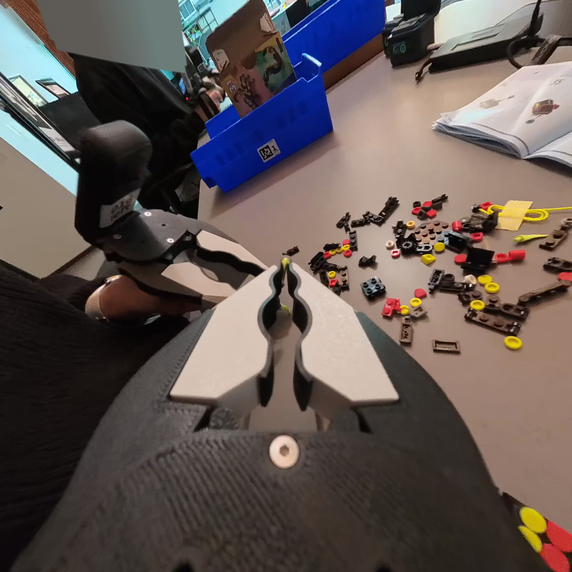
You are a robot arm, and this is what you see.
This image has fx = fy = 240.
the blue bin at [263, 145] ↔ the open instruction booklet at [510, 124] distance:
378mm.
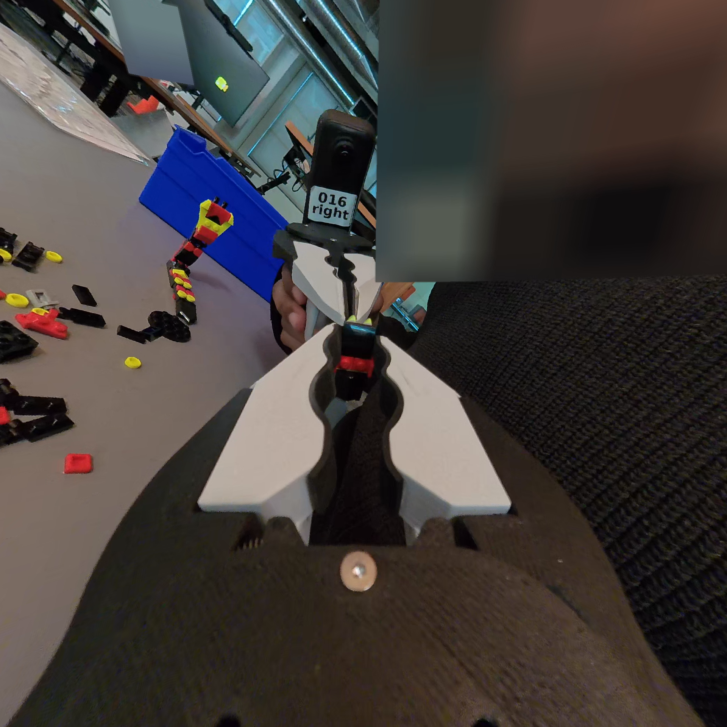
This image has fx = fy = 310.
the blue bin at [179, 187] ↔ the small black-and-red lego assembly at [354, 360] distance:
393mm.
